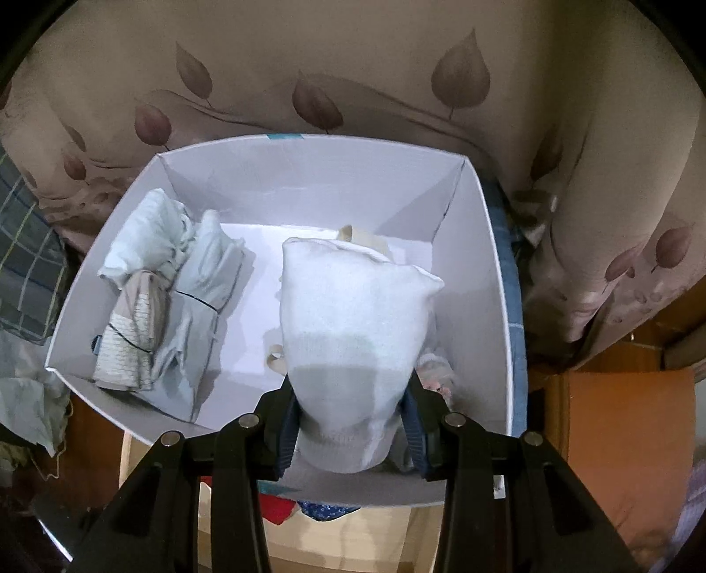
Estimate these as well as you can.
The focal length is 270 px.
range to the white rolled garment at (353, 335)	8.6 centimeters.
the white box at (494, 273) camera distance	13.7 centimeters.
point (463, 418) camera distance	7.8 centimeters.
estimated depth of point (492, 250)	14.2 centimeters.
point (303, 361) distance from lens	9.1 centimeters.
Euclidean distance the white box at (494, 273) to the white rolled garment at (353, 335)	9.8 centimeters.
